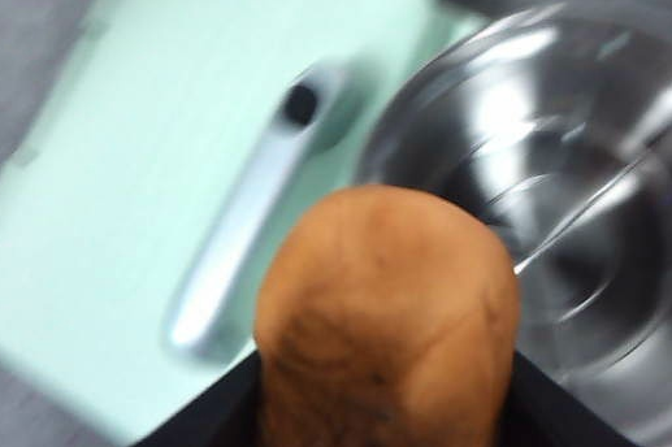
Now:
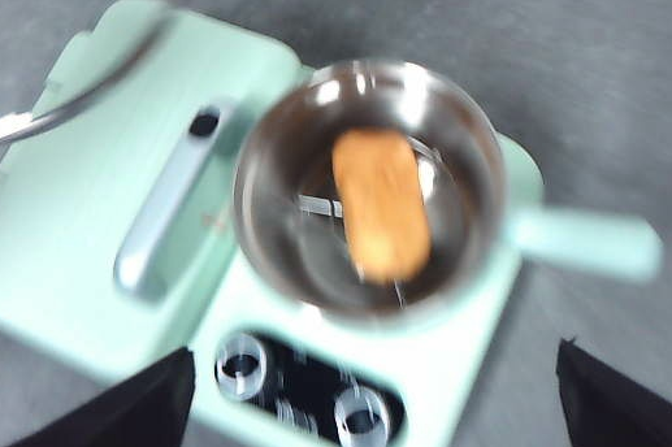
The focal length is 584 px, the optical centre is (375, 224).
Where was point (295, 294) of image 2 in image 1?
hidden
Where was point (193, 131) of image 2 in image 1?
[284, 117]
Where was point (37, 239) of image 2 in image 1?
[65, 252]
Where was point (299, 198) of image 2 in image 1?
hidden
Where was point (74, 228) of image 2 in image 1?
[115, 239]
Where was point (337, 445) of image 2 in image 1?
out of view
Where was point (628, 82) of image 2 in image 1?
out of view
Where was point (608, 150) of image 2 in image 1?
out of view
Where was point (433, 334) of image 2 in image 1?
hidden
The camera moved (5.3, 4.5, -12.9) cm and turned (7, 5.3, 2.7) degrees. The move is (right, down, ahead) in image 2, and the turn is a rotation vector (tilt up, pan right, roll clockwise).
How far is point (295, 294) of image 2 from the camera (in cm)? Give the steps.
In image 1: hidden, so can't triangulate
Estimated depth ≈ 31.0 cm
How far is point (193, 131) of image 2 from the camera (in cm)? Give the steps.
In image 1: (284, 117)
Lens distortion: small
Without the rotation = (284, 117) rotated by (-7, -5.3, -2.7) degrees = (226, 194)
Parallax in y = 194 − 131 = 63 px
Pixels from centre = 194 − 224 = -30 px
Depth = (focal length × move down − pixels from centre × move ahead) / parallax = (584 × 4.5 − (-30) × (-12.9)) / 63 = (2628 − 387) / 63 = 2241 / 63 = 35.6 cm
